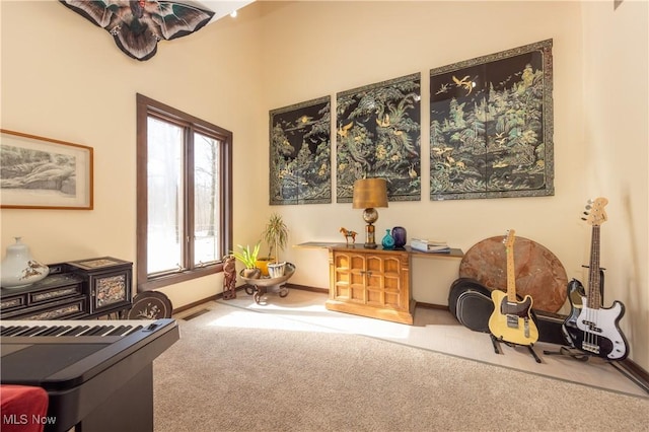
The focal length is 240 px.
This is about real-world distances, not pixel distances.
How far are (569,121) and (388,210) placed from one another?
2.13m

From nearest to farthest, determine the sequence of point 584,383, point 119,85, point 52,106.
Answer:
point 584,383
point 52,106
point 119,85

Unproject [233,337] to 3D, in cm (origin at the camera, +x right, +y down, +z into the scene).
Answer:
(-91, 121, 240)

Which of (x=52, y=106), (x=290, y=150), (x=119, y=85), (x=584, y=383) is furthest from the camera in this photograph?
(x=290, y=150)

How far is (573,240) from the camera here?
101 inches

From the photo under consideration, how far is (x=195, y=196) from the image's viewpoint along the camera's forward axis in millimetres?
3348

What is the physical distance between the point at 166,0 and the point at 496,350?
455 cm

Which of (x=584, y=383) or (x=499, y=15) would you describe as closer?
(x=584, y=383)

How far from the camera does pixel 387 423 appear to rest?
1.40 metres

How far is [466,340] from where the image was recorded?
7.59 feet

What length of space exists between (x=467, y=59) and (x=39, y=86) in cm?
438

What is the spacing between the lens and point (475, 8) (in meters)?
2.97

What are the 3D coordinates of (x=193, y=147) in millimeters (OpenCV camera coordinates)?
(-1792, -934, 3273)

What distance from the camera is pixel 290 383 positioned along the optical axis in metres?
1.72

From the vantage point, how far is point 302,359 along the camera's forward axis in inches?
79.6

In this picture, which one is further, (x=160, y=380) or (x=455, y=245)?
(x=455, y=245)

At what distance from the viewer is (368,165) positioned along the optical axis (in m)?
3.47

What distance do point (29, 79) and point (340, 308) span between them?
11.9 ft

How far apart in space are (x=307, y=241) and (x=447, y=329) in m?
2.23

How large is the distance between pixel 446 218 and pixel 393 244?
0.78 meters

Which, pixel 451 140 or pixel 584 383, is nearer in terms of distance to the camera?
pixel 584 383

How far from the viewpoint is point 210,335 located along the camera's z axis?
2.44m

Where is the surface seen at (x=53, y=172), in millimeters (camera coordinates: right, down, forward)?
(-2345, -373, 2074)
